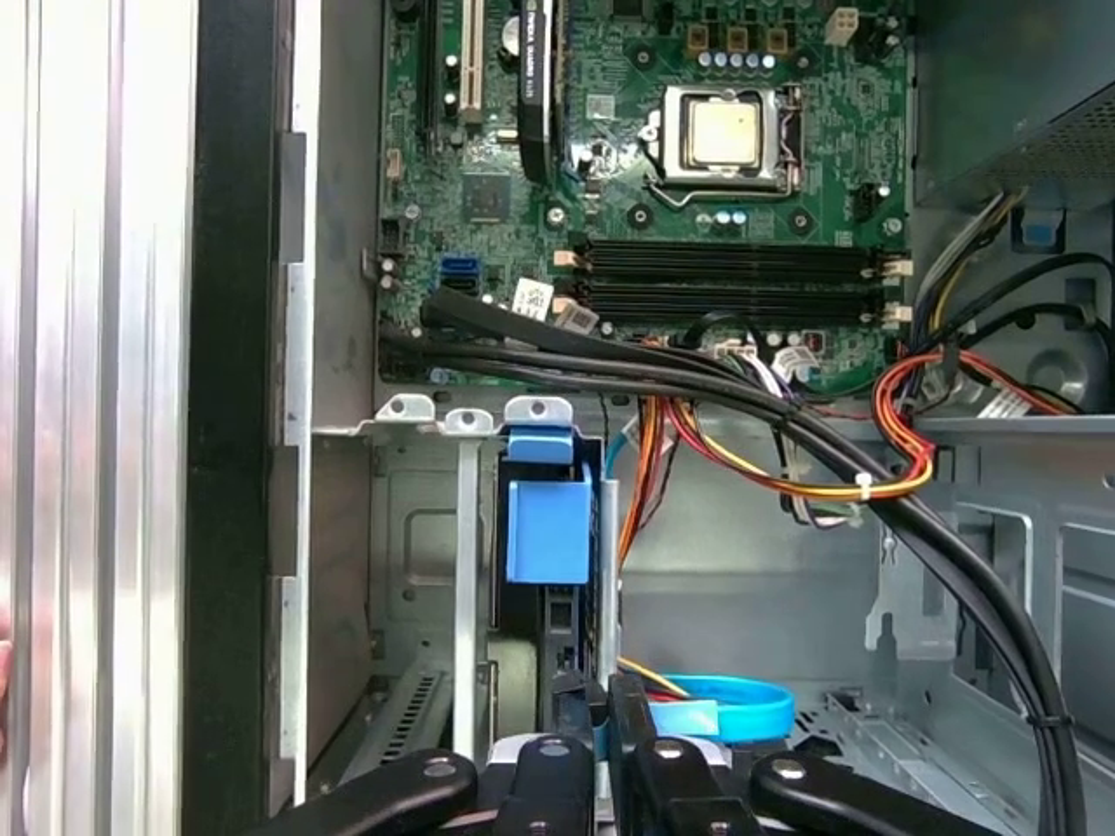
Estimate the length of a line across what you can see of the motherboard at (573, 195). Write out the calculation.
True span ~ 24.5 cm
Endpoints: (380, 195), (905, 195)
Apparent span = 905 - 380 = 525 px
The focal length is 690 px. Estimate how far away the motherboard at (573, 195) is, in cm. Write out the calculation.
Distance from the camera = focal length * true span / apparent span = 690 * 24.5 / 525 = 32.2 cm
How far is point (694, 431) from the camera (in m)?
0.26
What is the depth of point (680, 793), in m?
0.10
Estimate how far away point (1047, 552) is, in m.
0.22
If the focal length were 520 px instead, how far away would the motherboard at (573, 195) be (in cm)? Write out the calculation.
Distance from the camera = focal length * true span / apparent span = 520 * 24.5 / 525 = 24.3 cm
